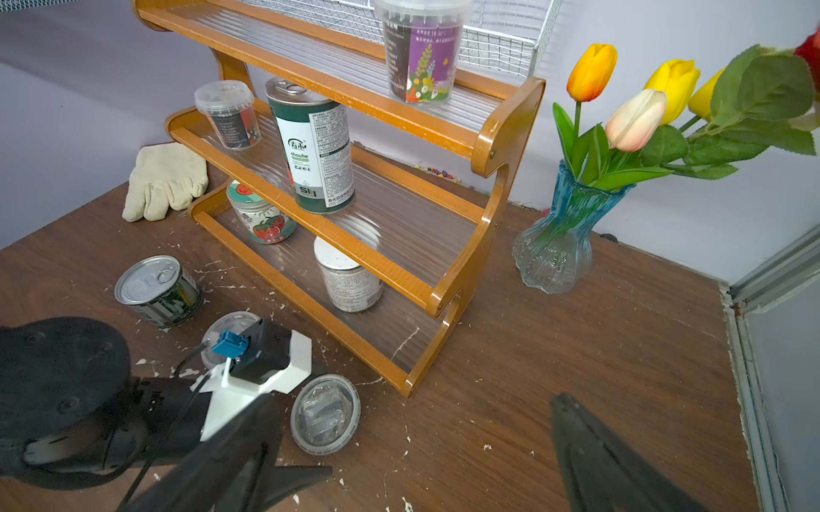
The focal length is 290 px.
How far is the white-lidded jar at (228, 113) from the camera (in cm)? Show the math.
True span ≈ 6.6 cm
Edge pixels: (212, 126), (253, 96)
Apparent span = √((253 − 212)² + (126 − 96)²) = 51 px
Depth = focal length × true span ÷ apparent span = 290 × 6.6 ÷ 51 = 37.5 cm
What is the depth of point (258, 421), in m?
0.088
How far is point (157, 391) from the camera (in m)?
0.229
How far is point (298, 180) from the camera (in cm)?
31.1
